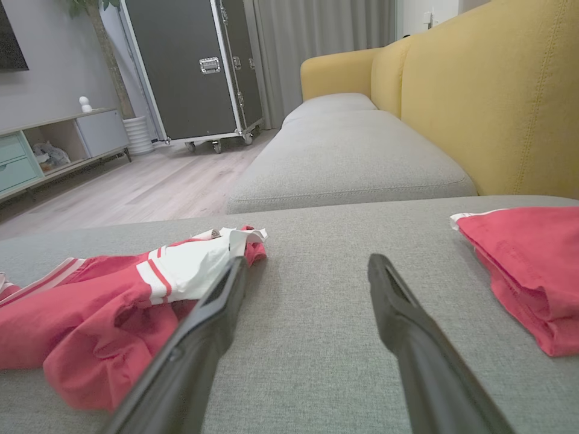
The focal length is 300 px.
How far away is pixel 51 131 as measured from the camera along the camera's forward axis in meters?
2.448

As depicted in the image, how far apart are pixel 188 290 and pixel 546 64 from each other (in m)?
0.608

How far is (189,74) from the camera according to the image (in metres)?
2.485

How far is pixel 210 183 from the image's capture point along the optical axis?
76.99 inches

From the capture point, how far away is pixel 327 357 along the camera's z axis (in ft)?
0.653

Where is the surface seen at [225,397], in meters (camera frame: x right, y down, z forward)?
(-0.042, 0.117, 0.185)

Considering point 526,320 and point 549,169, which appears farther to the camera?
point 549,169

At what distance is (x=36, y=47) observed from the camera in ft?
8.083

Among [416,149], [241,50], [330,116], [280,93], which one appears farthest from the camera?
[280,93]

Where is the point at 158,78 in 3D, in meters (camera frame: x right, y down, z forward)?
(-1.053, -1.115, 2.530)

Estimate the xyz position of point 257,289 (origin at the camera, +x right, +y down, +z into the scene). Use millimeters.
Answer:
(-30, 67, 274)

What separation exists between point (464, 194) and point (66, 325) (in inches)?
25.75

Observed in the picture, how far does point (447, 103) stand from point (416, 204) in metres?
0.546

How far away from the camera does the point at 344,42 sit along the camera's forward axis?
10.537 feet

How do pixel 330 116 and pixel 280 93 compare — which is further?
pixel 280 93

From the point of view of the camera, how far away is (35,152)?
2292 millimetres

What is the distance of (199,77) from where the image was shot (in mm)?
2486

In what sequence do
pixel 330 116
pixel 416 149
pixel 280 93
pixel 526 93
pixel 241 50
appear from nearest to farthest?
pixel 526 93
pixel 416 149
pixel 330 116
pixel 241 50
pixel 280 93

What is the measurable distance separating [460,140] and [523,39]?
0.847ft

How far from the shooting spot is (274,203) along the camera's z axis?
63.5 cm

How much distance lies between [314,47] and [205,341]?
3688 mm

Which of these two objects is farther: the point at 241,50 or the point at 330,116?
the point at 241,50

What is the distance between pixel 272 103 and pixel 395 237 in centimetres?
350.6
